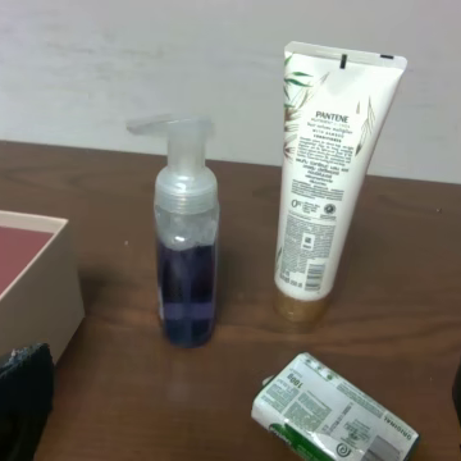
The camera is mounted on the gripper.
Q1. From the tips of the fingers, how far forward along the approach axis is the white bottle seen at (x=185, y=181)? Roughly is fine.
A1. Looks like 7 in.

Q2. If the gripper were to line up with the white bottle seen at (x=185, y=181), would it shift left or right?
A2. Left for the white bottle seen at (x=185, y=181).

